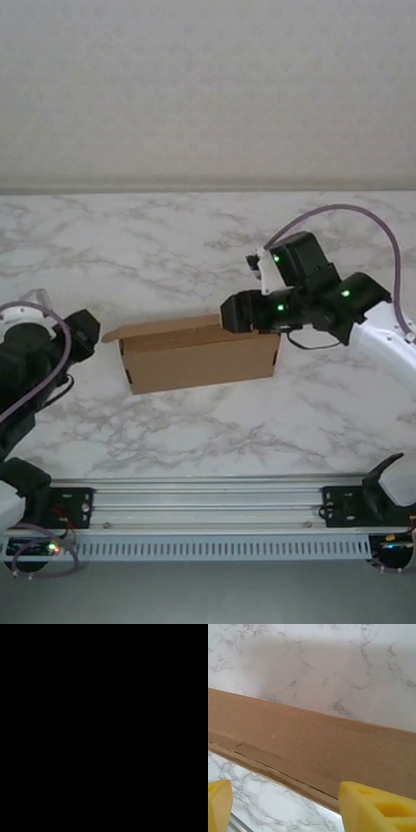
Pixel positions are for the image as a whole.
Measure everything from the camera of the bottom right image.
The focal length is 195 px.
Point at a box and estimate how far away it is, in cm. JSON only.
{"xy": [289, 743], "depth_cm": 15.3}
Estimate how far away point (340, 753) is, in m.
0.14
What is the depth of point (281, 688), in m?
0.34
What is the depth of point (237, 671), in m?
0.40
